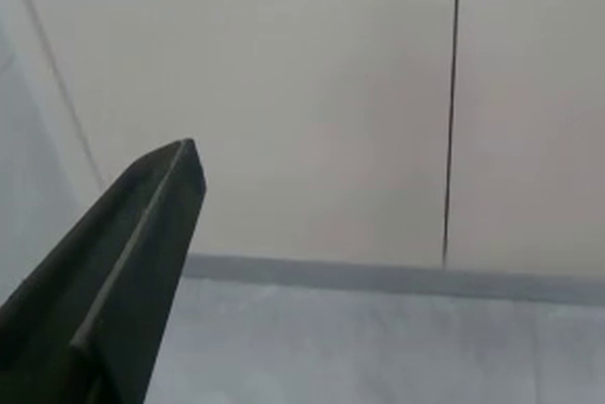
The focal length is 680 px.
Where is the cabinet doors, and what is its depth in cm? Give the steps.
Position in the image: (262, 36)
Opposite edges: (44, 36), (452, 36)
Span in the image = 452 − 44 = 408 px
True span ≈ 39.7 cm
Depth = focal length × true span / span in the image = 680 × 39.7 / 408 = 66.2 cm
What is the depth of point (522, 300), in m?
0.968
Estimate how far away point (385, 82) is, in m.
0.670
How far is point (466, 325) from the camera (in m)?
0.941
